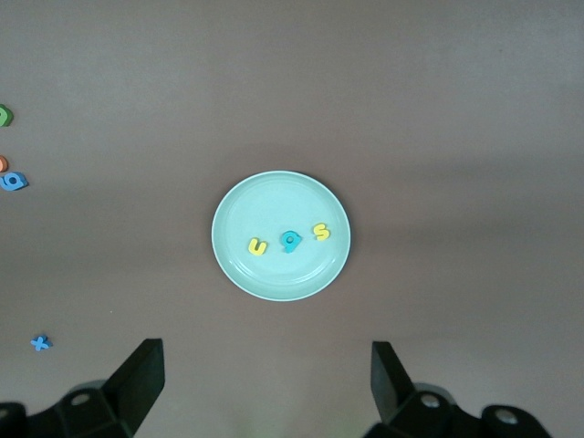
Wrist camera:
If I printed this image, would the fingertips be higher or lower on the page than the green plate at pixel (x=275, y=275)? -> lower
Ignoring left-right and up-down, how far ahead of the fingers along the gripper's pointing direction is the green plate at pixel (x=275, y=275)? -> 14.9 in
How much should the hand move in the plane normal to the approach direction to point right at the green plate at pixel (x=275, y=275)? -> left 0.6 in, down 2.7 in
